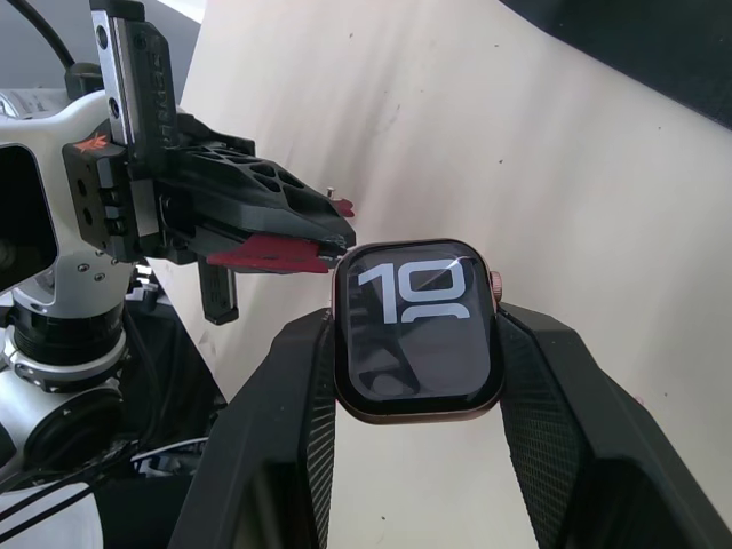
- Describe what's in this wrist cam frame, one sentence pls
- A black two-jaw gripper holds a strapless smartwatch face over a pale, lightly marked tabletop, with a white robot arm and its black, red-padded gripper at the left.
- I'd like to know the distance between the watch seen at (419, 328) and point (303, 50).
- ~35.6cm.
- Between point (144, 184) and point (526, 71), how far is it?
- ~16.3cm.
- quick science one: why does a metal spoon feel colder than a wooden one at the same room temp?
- Metal conducts heat away from your hand faster than wood does.
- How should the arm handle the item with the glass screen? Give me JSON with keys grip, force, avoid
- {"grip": "opposite sides of the case", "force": "gentle but firm", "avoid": "pressing on the glass or dropping it"}
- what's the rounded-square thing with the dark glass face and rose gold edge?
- It's a smartwatch without its strap.
